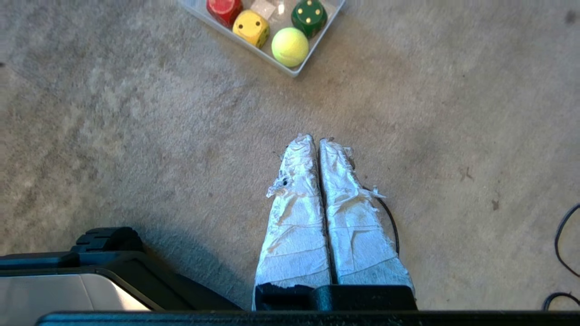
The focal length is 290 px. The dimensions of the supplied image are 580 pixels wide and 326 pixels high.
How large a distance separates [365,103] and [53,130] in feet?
1.989

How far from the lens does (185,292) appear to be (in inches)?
15.27

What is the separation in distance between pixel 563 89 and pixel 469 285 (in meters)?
0.421

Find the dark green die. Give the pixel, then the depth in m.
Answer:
(308,16), 0.497 m

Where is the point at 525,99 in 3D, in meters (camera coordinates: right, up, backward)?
(0.457, 0.125, -0.554)

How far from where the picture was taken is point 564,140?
559 millimetres

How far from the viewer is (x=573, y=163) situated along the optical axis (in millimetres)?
561

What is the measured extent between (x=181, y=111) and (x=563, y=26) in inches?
29.60

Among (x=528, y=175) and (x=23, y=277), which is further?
(x=528, y=175)

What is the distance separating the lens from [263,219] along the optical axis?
55.9 cm

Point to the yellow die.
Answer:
(251,28)

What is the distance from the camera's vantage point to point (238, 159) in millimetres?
558

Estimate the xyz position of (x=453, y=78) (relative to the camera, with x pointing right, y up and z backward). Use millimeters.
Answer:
(313, 165, -551)

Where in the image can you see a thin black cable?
(393, 224)

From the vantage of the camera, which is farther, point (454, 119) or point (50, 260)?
point (454, 119)

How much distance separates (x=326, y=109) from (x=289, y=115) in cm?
7.1

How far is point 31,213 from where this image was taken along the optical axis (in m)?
0.566

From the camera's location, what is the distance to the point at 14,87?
560 mm

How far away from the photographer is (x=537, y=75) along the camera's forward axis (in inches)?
21.77
